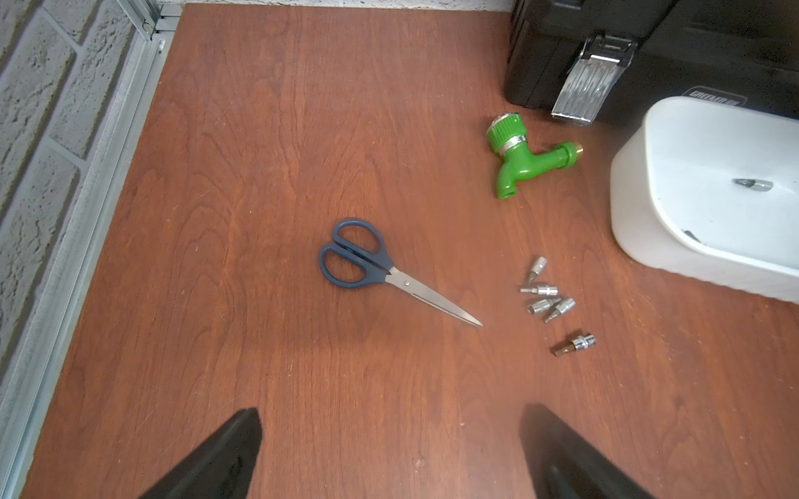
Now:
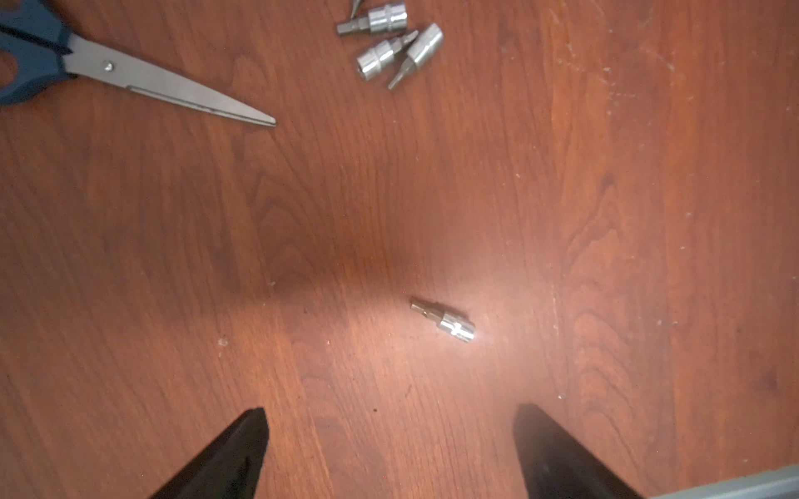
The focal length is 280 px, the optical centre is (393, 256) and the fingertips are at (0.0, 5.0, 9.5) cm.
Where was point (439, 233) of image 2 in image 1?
[574, 413]
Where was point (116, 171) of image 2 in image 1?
[386, 331]
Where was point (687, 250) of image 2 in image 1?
[750, 466]
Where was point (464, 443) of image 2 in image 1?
out of view
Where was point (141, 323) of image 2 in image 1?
[369, 433]
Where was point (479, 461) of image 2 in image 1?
out of view
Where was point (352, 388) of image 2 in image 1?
out of view
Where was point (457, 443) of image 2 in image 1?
out of view
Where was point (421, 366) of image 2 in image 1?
out of view
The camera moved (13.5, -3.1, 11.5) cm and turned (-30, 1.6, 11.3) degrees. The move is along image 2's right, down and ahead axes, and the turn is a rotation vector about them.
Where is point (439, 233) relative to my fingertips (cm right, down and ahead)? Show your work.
In image 1: (574, 413)
Lens distortion: small
Without the rotation = (574, 413) rotated by (30, -1.6, -11.3) degrees = (556, 220)
Shift in x = 556 - 439 = 117 px
Pixels from centre = 556 - 393 = 163 px
Depth = (focal length * move right - pixels from centre * move ahead) / shift = (280 * 13.5 - 163 * 11.5) / 117 = (3780 - 1874.5) / 117 = 1905.5 / 117 = 16.3 cm
Right of the camera ≈ 2.6 cm
Down from the camera ≈ -1.2 cm
From the fingertips = (right, down, depth) - fingertips = (2.6, -1.2, 16.3) - (0.0, 5.0, 9.5) = (2.6, -6.2, 6.8) cm
Between the fingers? no
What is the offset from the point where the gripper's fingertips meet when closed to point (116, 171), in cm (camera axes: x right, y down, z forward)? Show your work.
In image 1: (386, 331)
Lens distortion: small
Without the rotation = (386, 331) rotated by (30, -1.6, -11.3) degrees = (378, 183)
Shift in x = 378 - 116 = 262 px
Pixels from centre = 378 - 393 = -15 px
Depth = (focal length * move right - pixels from centre * move ahead) / shift = (280 * 13.5 - (-15) * 11.5) / 262 = (3780 - (-172.5)) / 262 = 3952.5 / 262 = 15.1 cm
Right of the camera ≈ -15.0 cm
Down from the camera ≈ -4.3 cm
From the fingertips = (right, down, depth) - fingertips = (-15.0, -4.3, 15.1) - (0.0, 5.0, 9.5) = (-15.0, -9.3, 5.6) cm
Between the fingers? no
